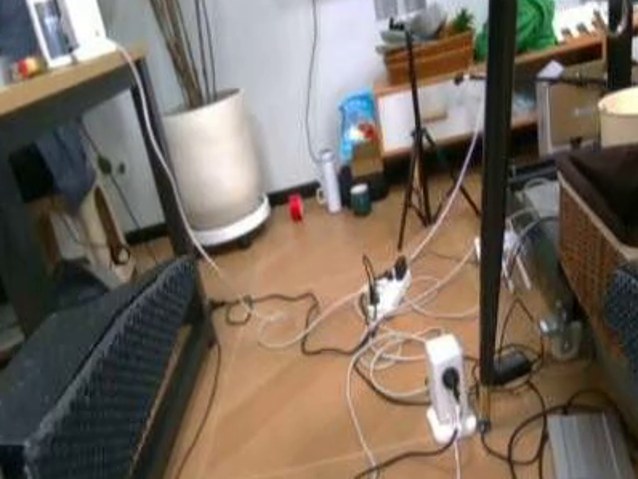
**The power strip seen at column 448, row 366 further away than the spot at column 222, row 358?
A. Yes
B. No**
B.

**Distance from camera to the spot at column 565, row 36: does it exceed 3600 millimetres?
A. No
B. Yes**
A.

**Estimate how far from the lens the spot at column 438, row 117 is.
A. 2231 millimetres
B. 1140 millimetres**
A.

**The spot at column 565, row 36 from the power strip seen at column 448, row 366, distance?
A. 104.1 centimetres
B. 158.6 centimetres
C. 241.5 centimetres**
B.

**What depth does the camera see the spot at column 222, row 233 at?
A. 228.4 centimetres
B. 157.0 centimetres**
A.

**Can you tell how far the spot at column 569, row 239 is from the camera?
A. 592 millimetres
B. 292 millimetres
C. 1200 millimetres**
C.

